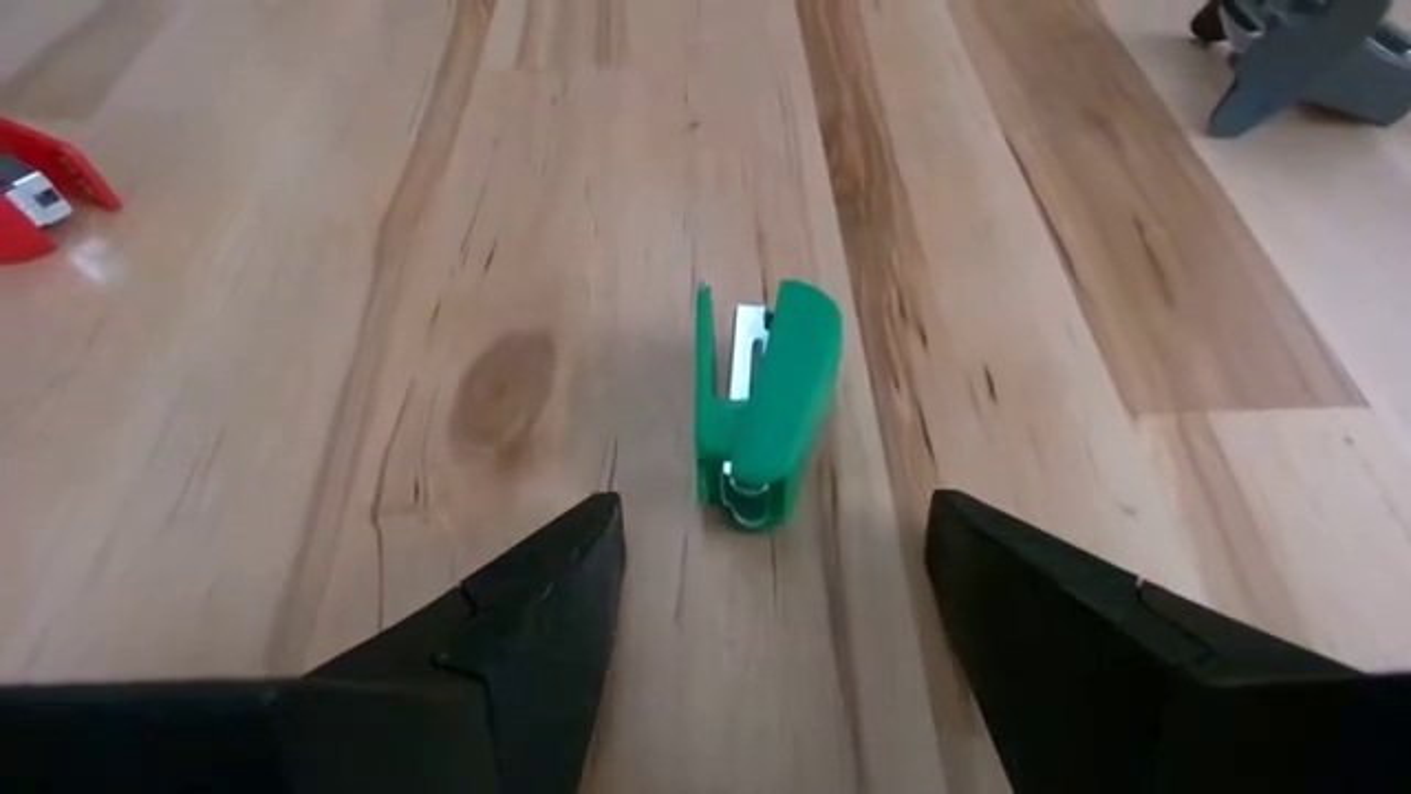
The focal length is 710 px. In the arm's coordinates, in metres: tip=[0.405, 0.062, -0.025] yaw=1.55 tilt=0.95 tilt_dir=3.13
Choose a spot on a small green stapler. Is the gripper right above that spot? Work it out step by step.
Small green stapler: pixel (766, 398)
Where the gripper would land: (786, 518)
Error right in the image ≈ -0.003 m
Error up in the image ≈ 0.013 m
Image right, in the arm's axes = (cos(yaw), sin(yaw)) = (cos(1.55), sin(1.55)) = (0.021, 1.000)
Image up, in the arm's axes = (-sin(yaw), cos(yaw)) = (-1.000, 0.021)
Move = error right × image right + error up × image up = -0.003 × (0.021, 1.000) + 0.013 × (-1.000, 0.021) = (-0.013, -0.003) m
New position = tip + move = (0.405, 0.062) + (-0.013, -0.003) = (0.392, 0.059) m
Distance to move = √((-0.013)² + (-0.003)²) = 0.013 m
Lined up (within 0.02 m)? 0.013 < 0.02, so yes
